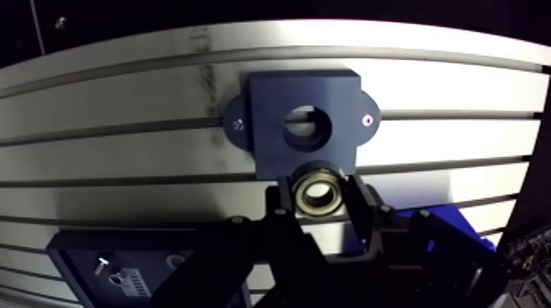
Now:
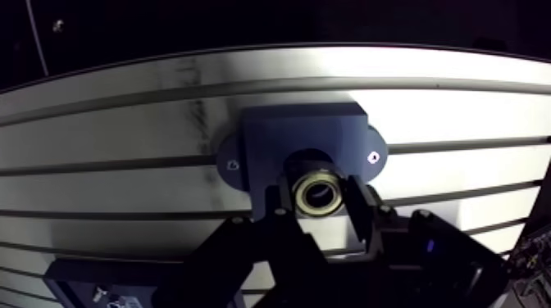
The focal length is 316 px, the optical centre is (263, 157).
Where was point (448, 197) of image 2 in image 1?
[440, 166]
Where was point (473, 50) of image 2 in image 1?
[458, 27]
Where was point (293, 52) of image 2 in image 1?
[295, 24]
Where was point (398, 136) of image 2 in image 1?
[391, 103]
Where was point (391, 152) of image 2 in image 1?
[384, 118]
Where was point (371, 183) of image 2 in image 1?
[364, 146]
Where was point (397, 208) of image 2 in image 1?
[391, 175]
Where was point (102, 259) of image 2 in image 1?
[105, 228]
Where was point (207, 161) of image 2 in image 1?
[214, 123]
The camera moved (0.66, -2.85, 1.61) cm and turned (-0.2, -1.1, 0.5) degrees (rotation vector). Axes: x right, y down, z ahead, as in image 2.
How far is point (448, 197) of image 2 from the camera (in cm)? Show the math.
Same point in image 1: (440, 166)
Lens distortion: too large to triangulate
Depth by eye ≈ 24.3 cm
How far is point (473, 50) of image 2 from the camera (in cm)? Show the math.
Same point in image 1: (458, 27)
Lens distortion: too large to triangulate
Depth by eye ≈ 18.1 cm
